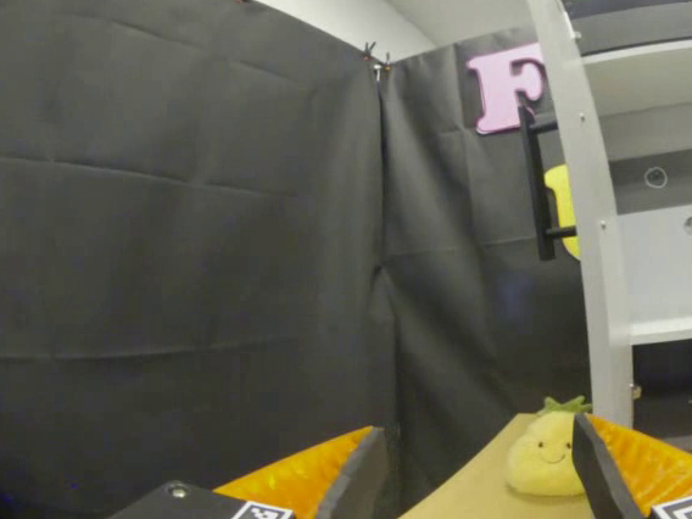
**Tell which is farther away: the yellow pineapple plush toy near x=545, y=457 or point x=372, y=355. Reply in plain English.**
My answer is point x=372, y=355.

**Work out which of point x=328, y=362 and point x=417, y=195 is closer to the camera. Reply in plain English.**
Point x=328, y=362 is nearer the lens.

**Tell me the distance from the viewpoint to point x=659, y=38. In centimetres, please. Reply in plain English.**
Point x=659, y=38 sits about 50.1 centimetres away.

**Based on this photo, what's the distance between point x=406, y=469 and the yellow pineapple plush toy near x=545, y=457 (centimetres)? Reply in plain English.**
I get 94.5 centimetres.

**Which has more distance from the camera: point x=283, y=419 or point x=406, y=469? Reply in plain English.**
That's point x=406, y=469.

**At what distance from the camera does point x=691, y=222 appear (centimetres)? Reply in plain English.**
Roughly 49.7 centimetres.

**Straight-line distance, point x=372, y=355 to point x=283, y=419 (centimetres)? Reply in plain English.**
Around 40.9 centimetres.

